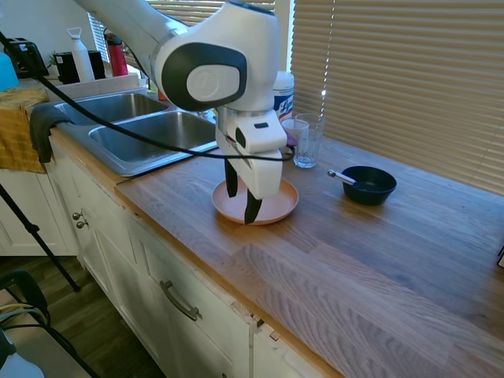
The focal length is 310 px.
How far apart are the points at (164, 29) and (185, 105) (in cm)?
10.9
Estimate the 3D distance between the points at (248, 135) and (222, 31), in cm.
13.3
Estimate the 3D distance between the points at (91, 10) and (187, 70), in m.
0.150
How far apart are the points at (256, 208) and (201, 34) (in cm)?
29.0
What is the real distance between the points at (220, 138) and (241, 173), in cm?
10.3
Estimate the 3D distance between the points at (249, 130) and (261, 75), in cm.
7.5
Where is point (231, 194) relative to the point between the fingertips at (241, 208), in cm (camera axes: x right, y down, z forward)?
-2.0, -2.6, 2.4
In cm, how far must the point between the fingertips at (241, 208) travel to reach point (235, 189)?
4.4
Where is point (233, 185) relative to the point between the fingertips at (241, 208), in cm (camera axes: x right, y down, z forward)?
-1.6, -4.5, 1.1
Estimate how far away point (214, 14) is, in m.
0.388
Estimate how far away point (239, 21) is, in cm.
38.0
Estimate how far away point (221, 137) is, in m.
0.577
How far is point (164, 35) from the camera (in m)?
0.393
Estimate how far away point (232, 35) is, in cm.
38.1
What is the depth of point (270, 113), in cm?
46.9
